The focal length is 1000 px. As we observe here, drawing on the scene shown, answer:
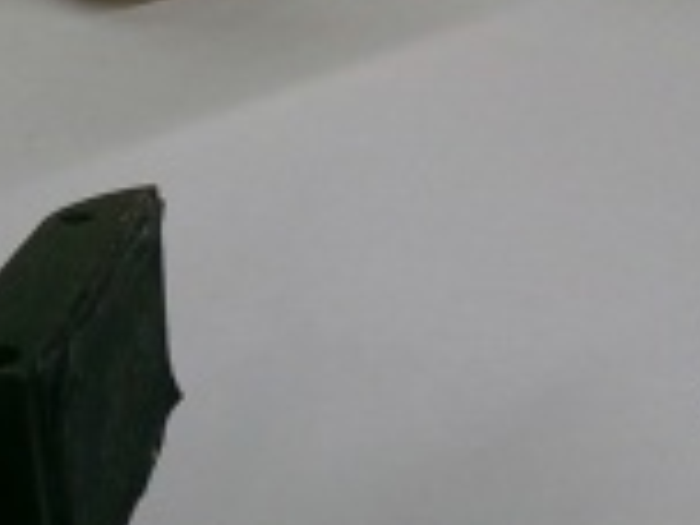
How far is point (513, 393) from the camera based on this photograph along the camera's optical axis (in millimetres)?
188

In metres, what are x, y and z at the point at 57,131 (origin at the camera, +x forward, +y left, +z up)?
(0.225, 0.065, 0.029)

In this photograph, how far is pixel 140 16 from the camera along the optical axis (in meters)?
0.26

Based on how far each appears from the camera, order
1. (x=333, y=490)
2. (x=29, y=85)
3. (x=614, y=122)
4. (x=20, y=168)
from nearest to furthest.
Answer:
1. (x=333, y=490)
2. (x=20, y=168)
3. (x=29, y=85)
4. (x=614, y=122)

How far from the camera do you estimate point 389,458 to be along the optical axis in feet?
0.57

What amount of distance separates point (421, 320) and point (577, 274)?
0.04 metres

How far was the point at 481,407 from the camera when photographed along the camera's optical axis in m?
0.18

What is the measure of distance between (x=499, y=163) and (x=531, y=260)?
0.03m

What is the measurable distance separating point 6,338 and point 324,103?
17.6 cm

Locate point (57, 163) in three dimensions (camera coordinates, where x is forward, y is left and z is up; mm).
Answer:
(218, 63, 21)

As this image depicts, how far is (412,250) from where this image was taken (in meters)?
0.21

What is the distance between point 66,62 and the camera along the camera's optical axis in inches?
9.62

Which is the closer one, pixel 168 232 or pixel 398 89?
pixel 168 232

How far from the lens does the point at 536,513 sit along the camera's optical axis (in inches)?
6.71

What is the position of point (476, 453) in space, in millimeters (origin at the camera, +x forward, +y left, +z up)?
(178, -23, -34)

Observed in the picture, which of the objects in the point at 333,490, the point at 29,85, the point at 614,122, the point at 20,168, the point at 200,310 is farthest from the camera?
the point at 614,122

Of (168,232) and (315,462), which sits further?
(168,232)

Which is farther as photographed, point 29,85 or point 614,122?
point 614,122

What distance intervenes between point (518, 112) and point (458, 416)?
0.328 ft

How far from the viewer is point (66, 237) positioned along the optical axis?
96 millimetres

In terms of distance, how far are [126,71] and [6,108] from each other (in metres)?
0.03

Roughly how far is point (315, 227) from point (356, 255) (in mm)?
11

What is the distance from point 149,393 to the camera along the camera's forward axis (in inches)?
4.03
